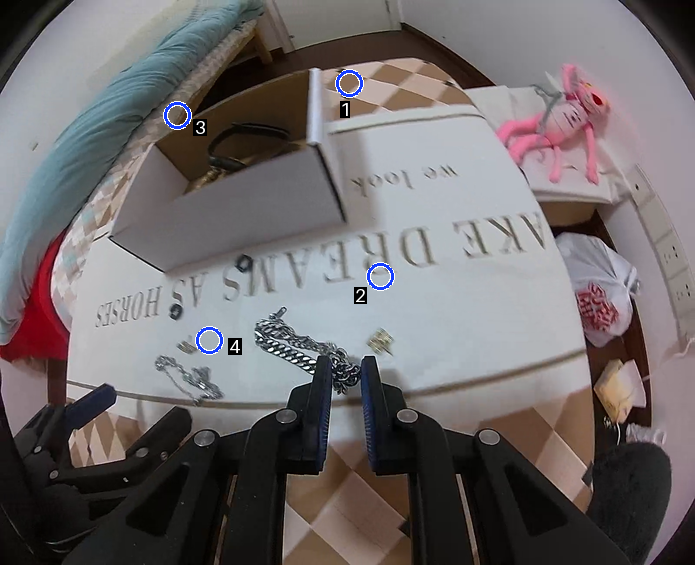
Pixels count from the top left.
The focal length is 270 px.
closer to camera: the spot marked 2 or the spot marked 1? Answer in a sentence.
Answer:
The spot marked 2 sits closer.
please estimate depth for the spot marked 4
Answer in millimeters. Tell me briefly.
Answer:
About 174 millimetres.
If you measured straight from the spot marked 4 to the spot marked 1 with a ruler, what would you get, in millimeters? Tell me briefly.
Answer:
Around 320 millimetres, point to point.
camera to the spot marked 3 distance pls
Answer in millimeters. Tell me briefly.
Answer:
474 millimetres.
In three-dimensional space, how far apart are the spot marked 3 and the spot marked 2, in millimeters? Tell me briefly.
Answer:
716 millimetres or so.
